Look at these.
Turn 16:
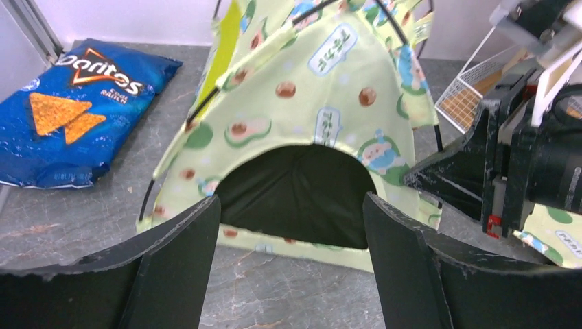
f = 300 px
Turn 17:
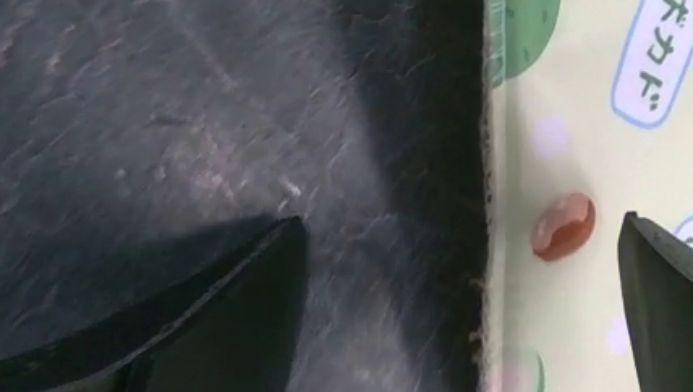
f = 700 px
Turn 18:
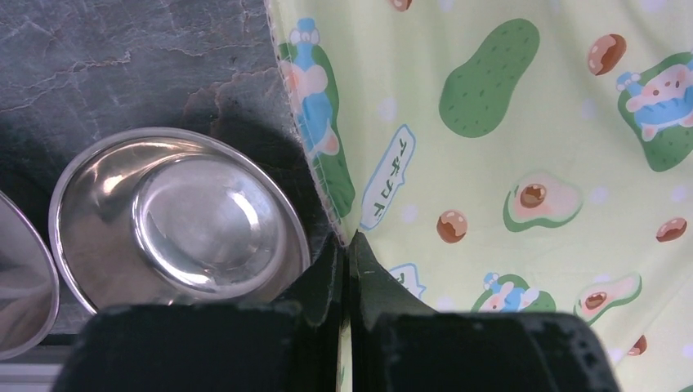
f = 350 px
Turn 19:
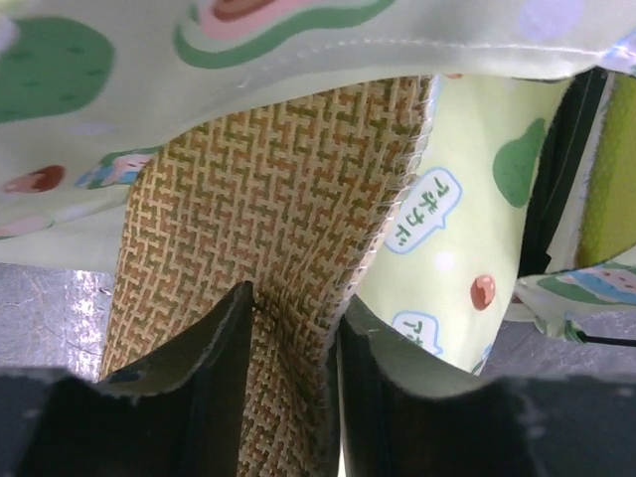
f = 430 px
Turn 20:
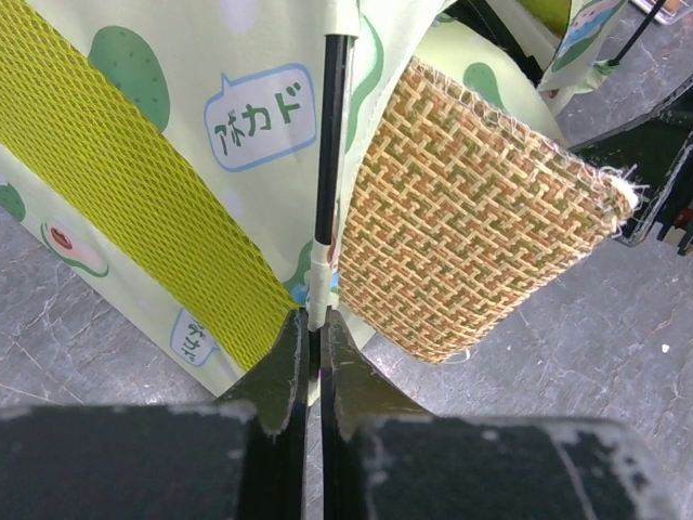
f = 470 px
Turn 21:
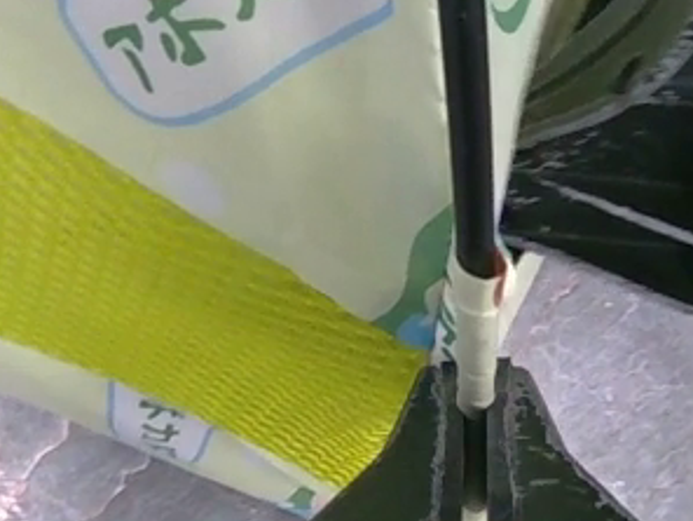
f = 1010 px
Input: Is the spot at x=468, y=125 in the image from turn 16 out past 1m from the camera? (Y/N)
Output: N.
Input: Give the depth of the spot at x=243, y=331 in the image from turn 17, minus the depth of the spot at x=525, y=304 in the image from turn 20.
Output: -0.225m.
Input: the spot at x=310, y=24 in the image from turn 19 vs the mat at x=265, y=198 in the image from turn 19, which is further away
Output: The mat at x=265, y=198 in the image from turn 19.
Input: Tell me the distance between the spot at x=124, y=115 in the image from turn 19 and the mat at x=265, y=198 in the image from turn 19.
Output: Roughly 0.042m.
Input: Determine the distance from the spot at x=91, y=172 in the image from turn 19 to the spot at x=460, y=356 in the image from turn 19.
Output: Roughly 0.182m.
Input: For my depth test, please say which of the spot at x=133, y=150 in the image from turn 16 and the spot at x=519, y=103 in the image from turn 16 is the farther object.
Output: The spot at x=133, y=150 in the image from turn 16.
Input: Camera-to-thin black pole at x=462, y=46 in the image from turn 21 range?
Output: Roughly 0.098m.
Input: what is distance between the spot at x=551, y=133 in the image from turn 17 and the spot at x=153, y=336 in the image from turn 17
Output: Roughly 0.091m.
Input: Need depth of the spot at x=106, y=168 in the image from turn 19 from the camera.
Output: Roughly 0.122m.
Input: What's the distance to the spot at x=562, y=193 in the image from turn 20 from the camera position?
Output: Roughly 0.147m.
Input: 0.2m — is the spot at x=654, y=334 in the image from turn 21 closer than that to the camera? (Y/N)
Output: N.
